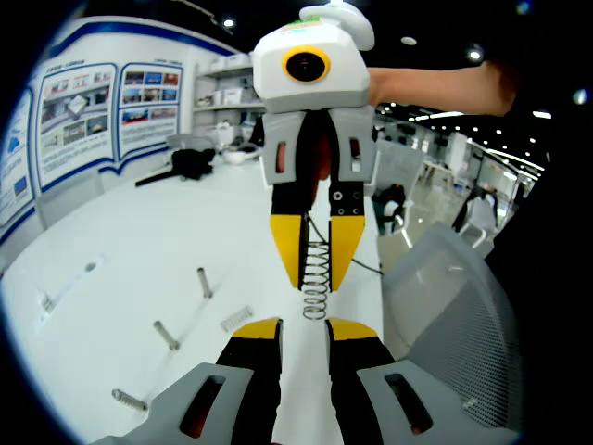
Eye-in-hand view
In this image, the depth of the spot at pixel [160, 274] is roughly 29.2 centimeters.
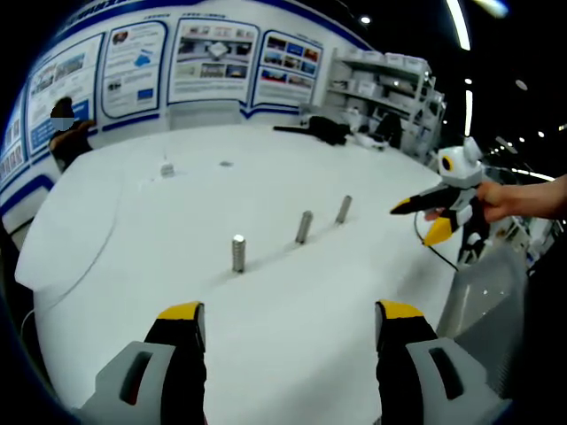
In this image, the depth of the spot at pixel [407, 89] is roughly 236.0 centimeters.
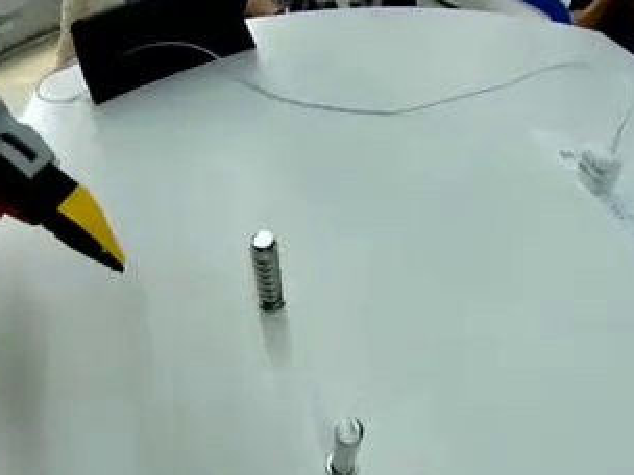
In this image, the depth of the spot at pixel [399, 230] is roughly 31.5 centimeters.
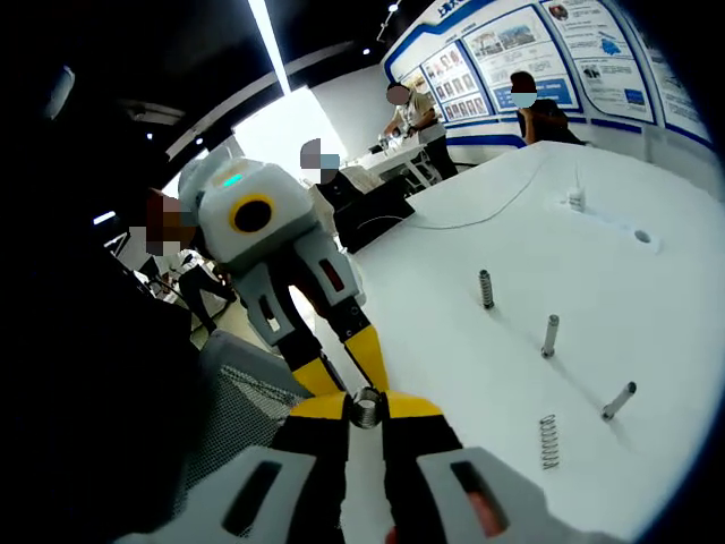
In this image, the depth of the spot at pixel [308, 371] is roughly 13.3 centimeters.
